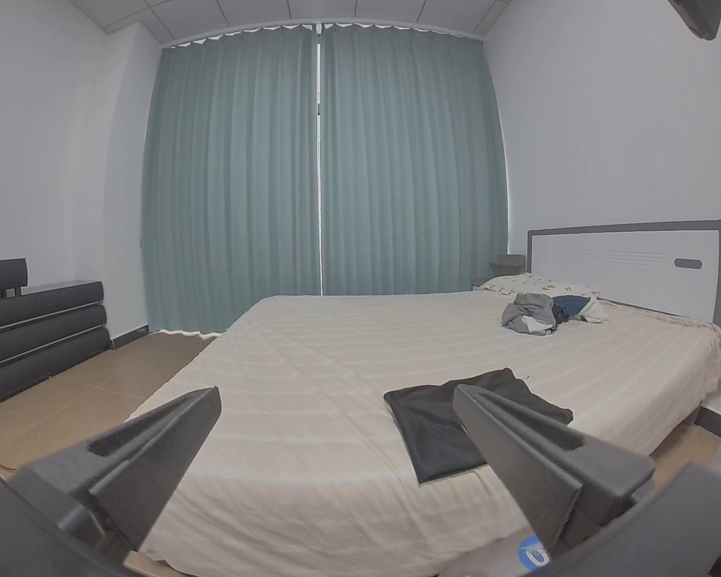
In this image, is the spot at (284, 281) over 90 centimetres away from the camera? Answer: yes
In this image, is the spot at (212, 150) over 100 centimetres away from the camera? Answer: yes
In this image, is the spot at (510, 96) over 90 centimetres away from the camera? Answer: yes
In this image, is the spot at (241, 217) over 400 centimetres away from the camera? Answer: no
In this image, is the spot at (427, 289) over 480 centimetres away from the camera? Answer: no
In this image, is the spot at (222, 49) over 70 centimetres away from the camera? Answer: yes
